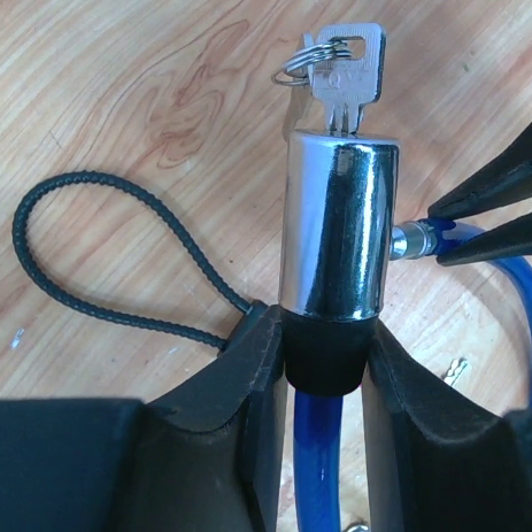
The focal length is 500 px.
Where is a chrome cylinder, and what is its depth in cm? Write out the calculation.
Pixel: (342, 169)
Endpoints: (328, 321), (345, 137)
Span in the image = sqrt((345 - 328)^2 + (321 - 137)^2) = 185 px
Physical span: about 3.9 cm
Depth = focal length * physical span / span in the image = 500 * 3.9 / 185 = 10.5 cm
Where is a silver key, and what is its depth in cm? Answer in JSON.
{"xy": [346, 83], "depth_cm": 10.6}
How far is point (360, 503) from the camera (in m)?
0.267
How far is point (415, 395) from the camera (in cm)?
8.5
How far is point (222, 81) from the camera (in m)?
0.238
